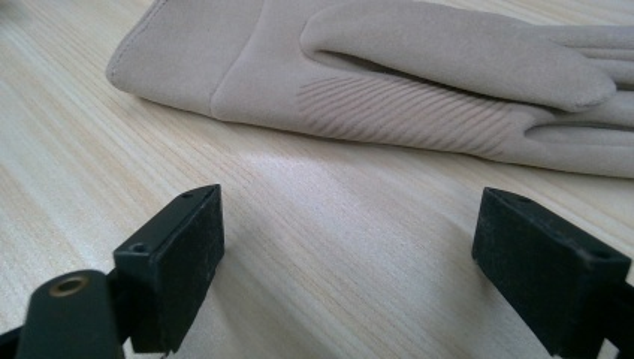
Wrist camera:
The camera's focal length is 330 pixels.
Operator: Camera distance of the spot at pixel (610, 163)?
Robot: The depth is 114 mm.
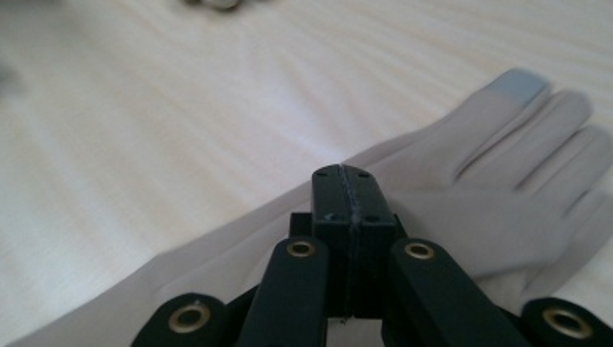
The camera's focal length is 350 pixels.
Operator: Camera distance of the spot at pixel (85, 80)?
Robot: The depth is 187 mm.
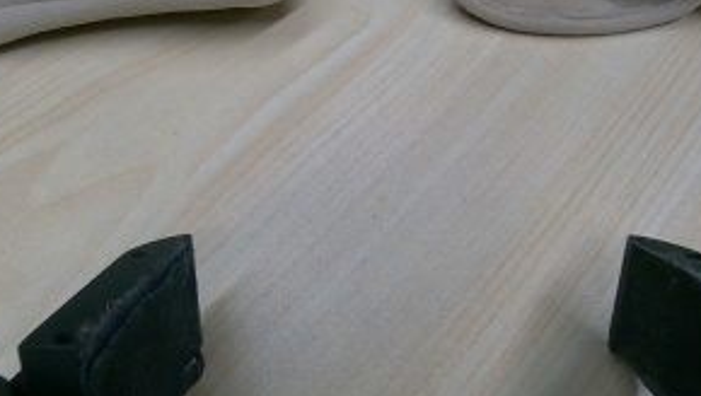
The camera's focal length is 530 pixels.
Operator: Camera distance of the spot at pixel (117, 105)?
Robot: The depth is 135 mm.
